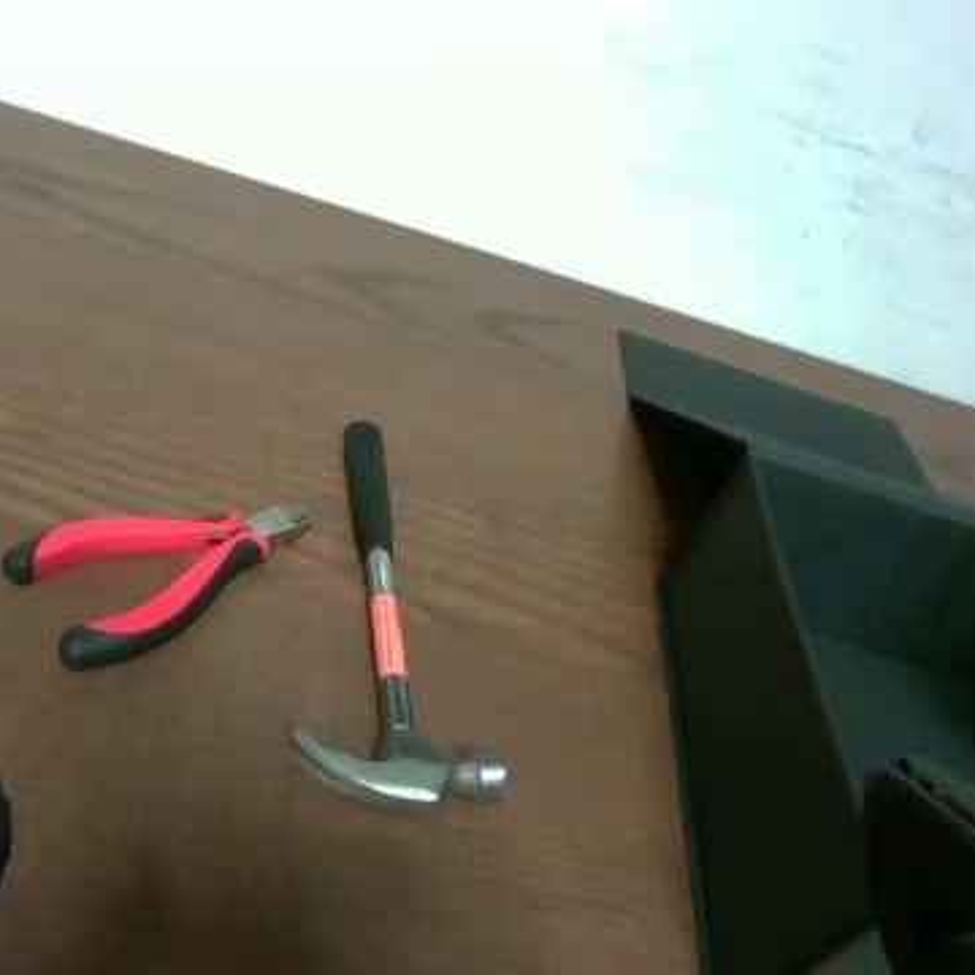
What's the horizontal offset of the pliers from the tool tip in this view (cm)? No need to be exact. left 7
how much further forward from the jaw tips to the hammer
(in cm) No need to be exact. 13
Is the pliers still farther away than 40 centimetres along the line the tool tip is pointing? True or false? False.
